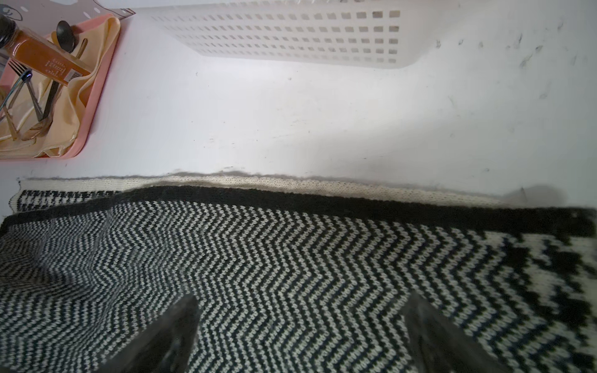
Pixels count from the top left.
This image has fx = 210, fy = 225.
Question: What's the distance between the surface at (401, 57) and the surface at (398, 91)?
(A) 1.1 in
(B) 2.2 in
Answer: A

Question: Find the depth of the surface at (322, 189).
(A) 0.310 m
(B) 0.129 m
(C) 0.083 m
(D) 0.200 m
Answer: D

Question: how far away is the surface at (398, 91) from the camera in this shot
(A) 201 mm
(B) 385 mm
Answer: A

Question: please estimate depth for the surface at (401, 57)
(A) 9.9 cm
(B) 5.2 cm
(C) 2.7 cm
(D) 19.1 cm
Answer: D

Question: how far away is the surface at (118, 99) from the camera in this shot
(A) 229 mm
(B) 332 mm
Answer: B

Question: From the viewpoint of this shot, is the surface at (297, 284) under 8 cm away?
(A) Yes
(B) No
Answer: B

